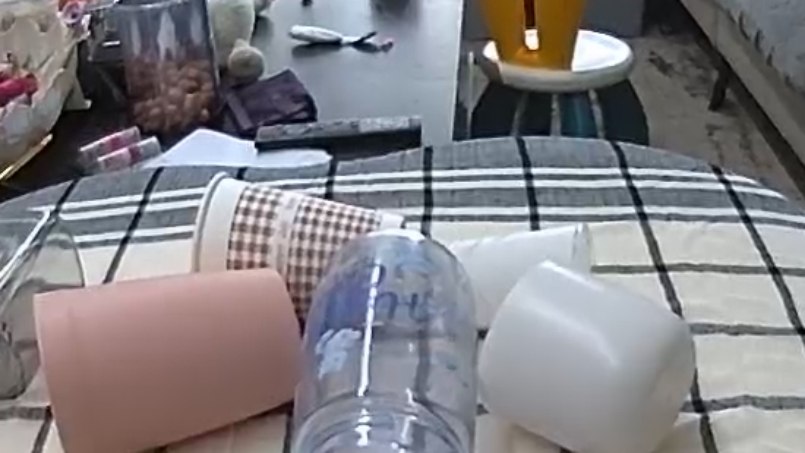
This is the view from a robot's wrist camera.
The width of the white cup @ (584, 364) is 7.8 centimeters.
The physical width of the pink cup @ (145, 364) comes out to 6.5 centimeters.
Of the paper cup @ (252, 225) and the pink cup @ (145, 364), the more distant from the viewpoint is the paper cup.
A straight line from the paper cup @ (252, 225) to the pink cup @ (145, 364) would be 9.4 centimeters long.
